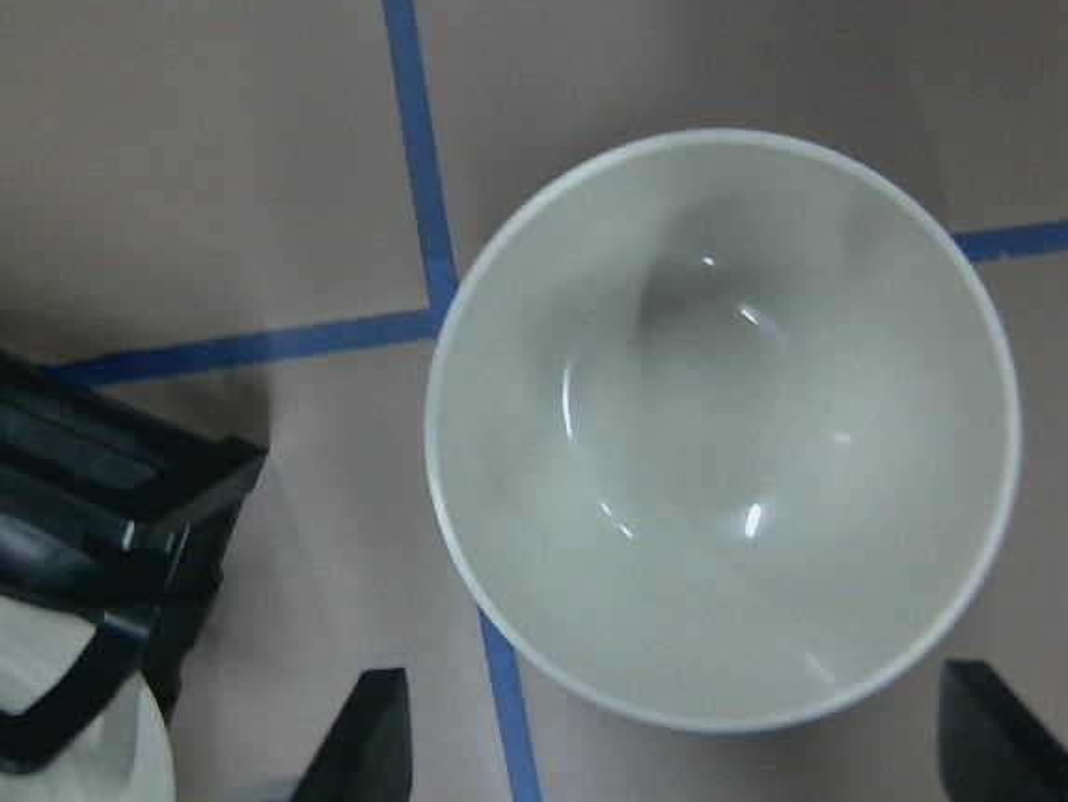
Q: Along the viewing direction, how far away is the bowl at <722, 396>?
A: Around 11 inches.
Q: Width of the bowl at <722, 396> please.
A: Around 6 inches.
